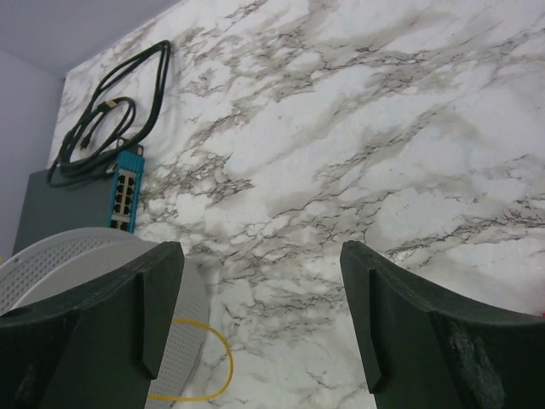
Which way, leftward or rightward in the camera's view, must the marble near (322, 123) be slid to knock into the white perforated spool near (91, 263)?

leftward

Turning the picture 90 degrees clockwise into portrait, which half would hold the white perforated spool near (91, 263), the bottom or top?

top

